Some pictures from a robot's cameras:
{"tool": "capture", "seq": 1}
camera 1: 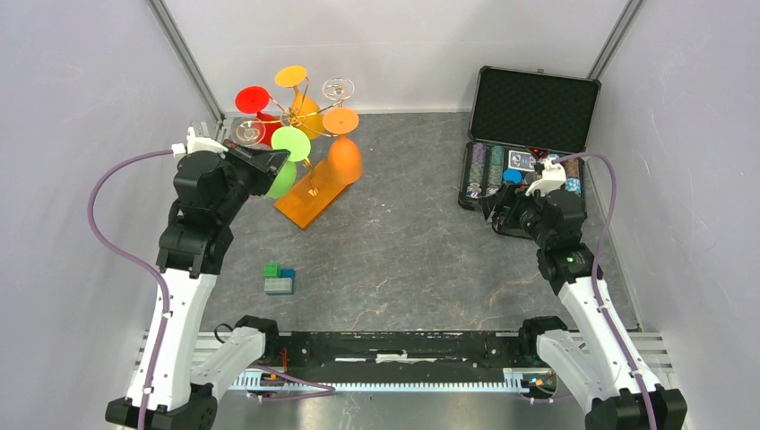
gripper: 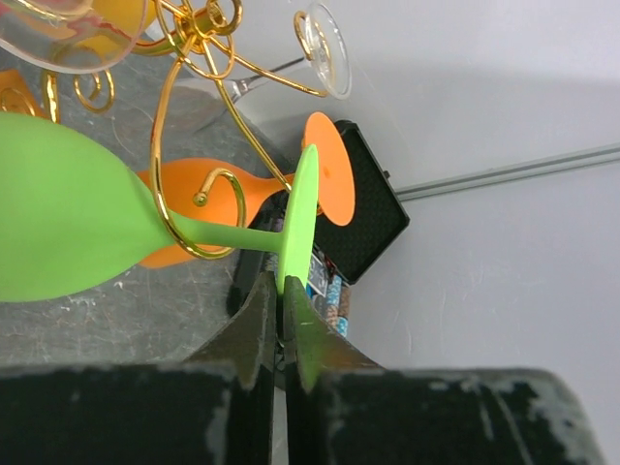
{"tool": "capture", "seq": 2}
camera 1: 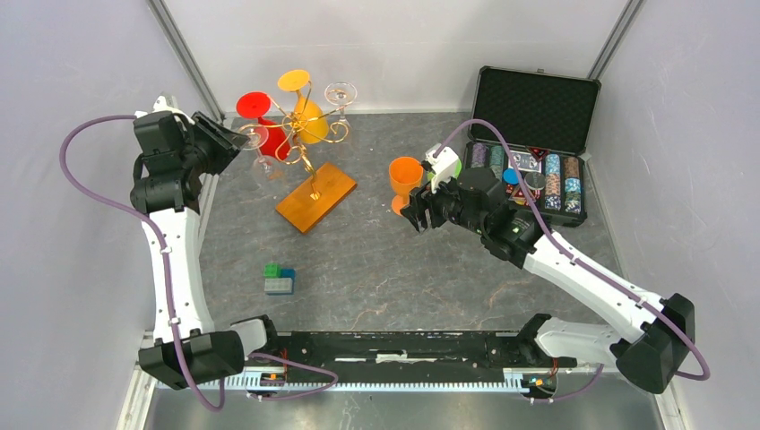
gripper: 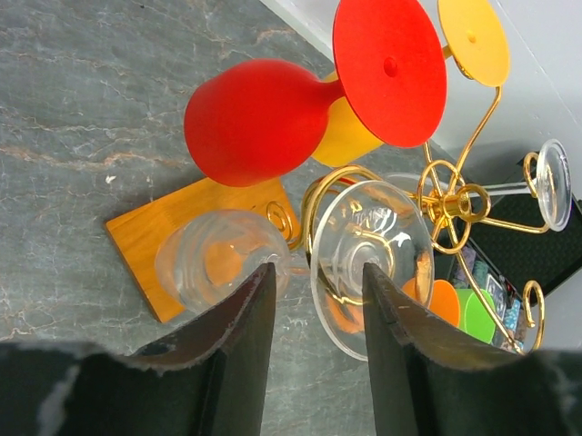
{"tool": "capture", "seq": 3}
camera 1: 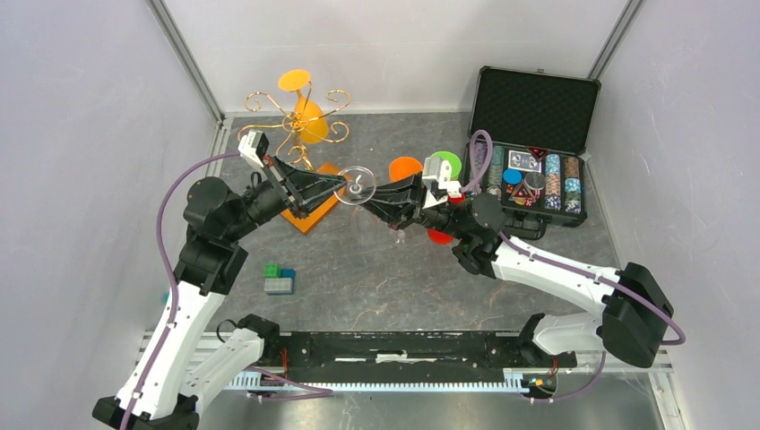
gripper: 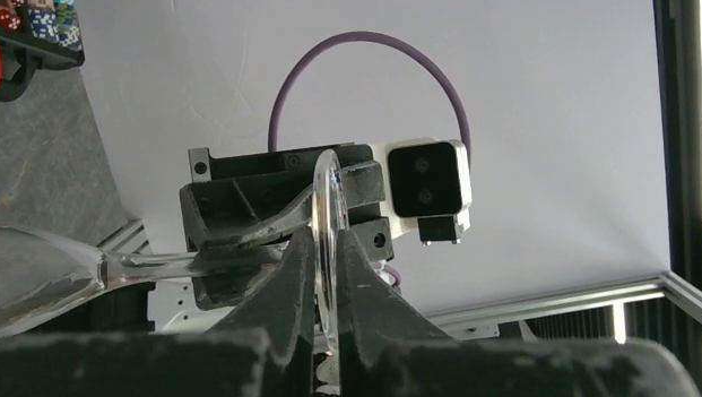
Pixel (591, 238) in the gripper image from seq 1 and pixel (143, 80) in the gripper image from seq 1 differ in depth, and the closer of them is pixel (143, 80) in the gripper image from seq 1.
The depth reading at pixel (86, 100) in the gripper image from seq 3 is 771 millimeters.
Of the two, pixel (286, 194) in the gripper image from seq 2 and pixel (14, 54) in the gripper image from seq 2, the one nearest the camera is pixel (14, 54) in the gripper image from seq 2.
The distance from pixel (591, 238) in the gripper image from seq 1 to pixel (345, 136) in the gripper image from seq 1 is 520 millimeters.
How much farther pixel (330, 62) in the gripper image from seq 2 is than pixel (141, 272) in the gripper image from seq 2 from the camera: 209 millimeters.
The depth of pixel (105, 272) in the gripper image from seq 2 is 416 millimeters.
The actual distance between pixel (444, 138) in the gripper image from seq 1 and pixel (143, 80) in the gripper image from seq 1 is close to 581 millimeters.
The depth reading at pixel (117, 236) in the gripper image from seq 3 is 795 millimeters.
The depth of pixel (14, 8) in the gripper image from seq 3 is 566 millimeters.
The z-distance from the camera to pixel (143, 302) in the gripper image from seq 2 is 435 millimeters.
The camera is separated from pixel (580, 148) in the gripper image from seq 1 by 877 millimeters.
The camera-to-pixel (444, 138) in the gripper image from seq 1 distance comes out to 865 millimeters.
